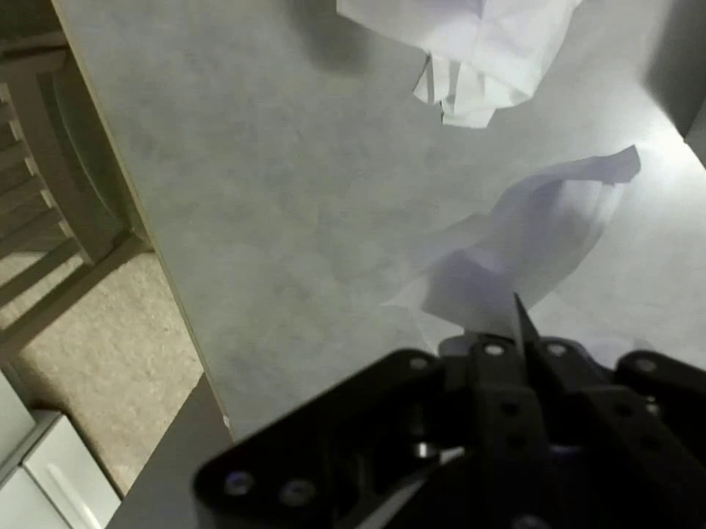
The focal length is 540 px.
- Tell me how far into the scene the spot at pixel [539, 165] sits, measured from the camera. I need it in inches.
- 19.0 inches
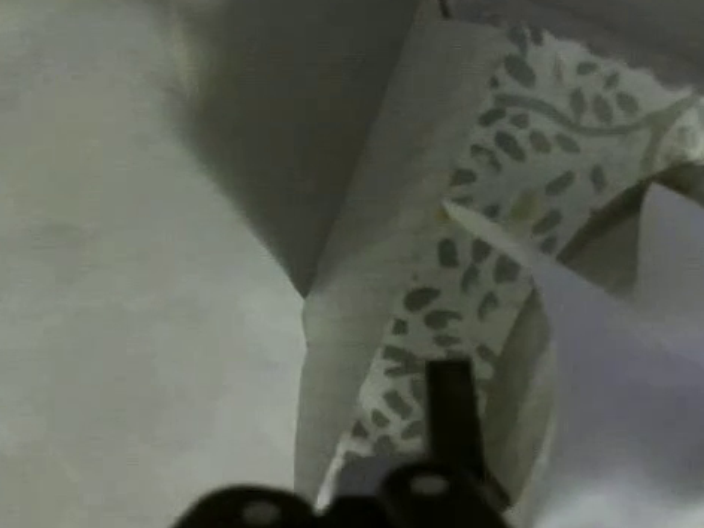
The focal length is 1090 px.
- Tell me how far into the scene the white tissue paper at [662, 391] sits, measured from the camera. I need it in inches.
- 6.3 inches
